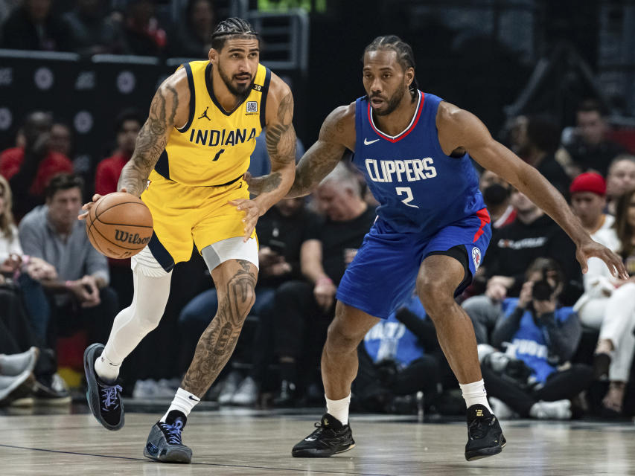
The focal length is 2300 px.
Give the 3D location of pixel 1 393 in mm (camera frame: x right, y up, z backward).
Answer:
(-2208, -1091, -16092)

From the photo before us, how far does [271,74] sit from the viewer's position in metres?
11.1

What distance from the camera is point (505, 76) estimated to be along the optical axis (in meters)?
29.6

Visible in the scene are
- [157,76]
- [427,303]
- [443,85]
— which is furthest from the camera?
[443,85]

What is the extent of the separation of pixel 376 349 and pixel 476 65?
1291 cm

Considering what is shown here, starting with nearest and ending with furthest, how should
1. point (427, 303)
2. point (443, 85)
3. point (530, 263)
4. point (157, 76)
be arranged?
point (427, 303), point (530, 263), point (157, 76), point (443, 85)

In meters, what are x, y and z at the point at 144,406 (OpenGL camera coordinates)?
(-1.25, -1.22, -16.59)

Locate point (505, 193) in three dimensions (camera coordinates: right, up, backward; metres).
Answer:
(1.48, 0.35, -18.09)

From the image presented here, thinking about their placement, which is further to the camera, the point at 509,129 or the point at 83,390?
the point at 509,129

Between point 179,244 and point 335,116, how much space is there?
97 centimetres

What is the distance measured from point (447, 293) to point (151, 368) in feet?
28.5

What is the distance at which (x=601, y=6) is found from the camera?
32.5 metres

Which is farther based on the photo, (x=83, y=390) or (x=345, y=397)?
(x=83, y=390)

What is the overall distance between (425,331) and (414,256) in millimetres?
5735

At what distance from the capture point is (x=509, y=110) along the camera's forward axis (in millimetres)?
27471

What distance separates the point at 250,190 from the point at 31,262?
6390mm

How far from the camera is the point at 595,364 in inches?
618

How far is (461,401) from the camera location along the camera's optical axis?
16313 mm

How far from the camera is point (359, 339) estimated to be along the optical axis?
11.0 m

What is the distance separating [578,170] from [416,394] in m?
5.06

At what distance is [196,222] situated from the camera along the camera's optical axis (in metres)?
11.0

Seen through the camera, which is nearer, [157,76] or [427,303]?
[427,303]

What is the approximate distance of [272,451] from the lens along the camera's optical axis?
11109 mm
